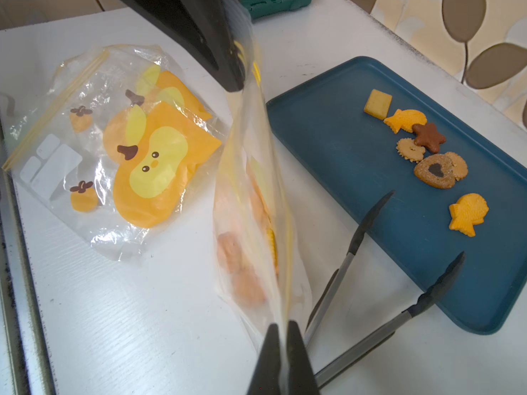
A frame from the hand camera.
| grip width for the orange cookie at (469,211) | 5 centimeters |
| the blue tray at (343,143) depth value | 35 centimeters |
